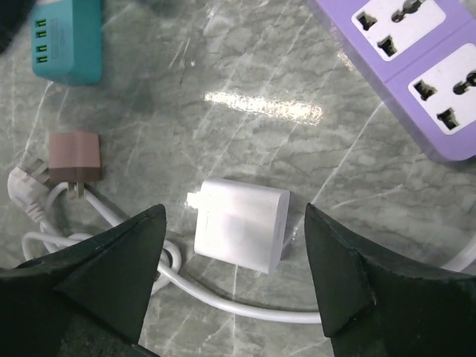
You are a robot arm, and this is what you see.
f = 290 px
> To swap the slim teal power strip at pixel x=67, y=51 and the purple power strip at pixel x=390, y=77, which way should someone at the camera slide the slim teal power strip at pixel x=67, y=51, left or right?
Right.
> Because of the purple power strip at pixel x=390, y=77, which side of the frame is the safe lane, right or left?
Left.
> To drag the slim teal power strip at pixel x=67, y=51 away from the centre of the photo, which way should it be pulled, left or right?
Left.
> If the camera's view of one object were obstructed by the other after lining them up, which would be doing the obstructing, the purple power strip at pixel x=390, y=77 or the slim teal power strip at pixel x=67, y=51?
The purple power strip.
